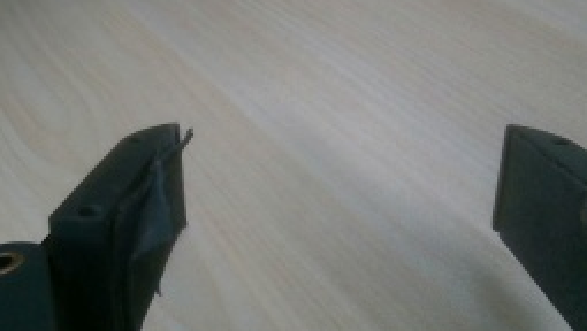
The spot at pixel x=150, y=49 appears at a camera distance of 185 millimetres.
The spot at pixel x=443, y=288 appears at a camera distance of 128 millimetres.
The spot at pixel x=247, y=111 appears at a camera distance of 164 millimetres.
